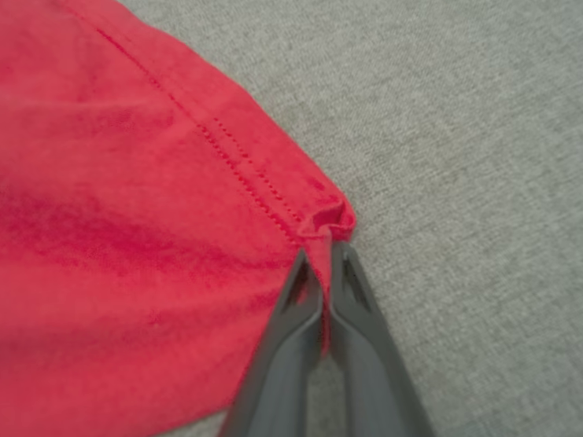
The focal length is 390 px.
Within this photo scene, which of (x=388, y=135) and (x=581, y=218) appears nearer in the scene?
(x=581, y=218)

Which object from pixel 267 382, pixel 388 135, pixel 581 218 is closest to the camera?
pixel 267 382

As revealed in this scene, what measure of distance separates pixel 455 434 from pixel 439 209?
2.01 inches

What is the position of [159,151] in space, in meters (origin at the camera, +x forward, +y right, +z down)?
(0.120, -0.040, -0.020)

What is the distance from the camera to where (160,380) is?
0.304 feet

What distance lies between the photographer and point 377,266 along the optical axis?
9.3 centimetres

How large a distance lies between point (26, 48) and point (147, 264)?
0.109 m

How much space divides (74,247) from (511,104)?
0.130 metres

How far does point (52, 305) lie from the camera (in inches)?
4.02

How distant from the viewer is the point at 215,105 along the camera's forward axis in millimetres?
123

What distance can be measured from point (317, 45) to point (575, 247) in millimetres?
100

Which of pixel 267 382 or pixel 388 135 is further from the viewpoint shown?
pixel 388 135

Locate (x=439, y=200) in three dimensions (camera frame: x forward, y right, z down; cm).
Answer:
(9.8, 3.8, -0.5)

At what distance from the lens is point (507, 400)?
0.076 metres

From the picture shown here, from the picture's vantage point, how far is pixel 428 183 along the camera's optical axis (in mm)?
101

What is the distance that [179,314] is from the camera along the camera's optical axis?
9.7cm

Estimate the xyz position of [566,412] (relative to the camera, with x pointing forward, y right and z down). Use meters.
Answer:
(0.073, 0.055, 0.039)

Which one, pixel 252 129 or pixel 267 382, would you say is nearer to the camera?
pixel 267 382

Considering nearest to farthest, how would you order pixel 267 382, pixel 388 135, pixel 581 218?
pixel 267 382
pixel 581 218
pixel 388 135

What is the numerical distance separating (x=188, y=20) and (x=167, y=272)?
10.7 cm

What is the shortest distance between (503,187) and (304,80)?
0.227ft

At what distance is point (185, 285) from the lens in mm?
101

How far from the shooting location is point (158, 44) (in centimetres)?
14.2
